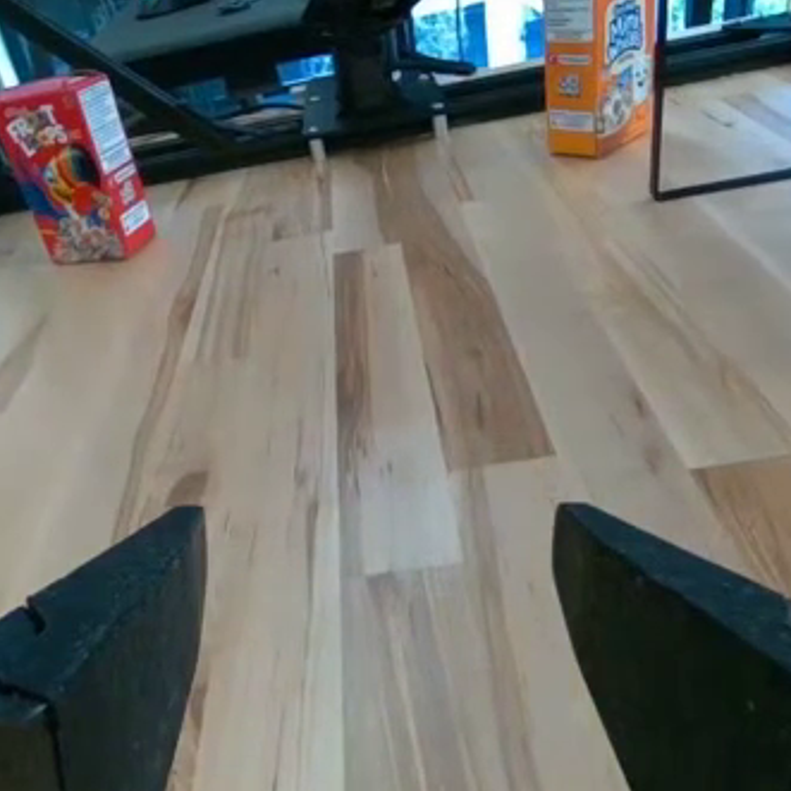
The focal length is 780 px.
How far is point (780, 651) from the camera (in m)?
0.064
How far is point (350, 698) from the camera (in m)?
0.238
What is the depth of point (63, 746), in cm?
6.2
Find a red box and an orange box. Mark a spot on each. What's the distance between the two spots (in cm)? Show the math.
Red box: pixel (58, 127), depth ≈ 52.6 cm
Orange box: pixel (617, 77), depth ≈ 53.5 cm
Offset across the image ≈ 38.7 cm
Depth offset = 53.5 - 52.6 = 0.9 cm
Distance = √(offset across the image² + depth offset²) = √(38.7² + 0.9²) = 38.7 cm
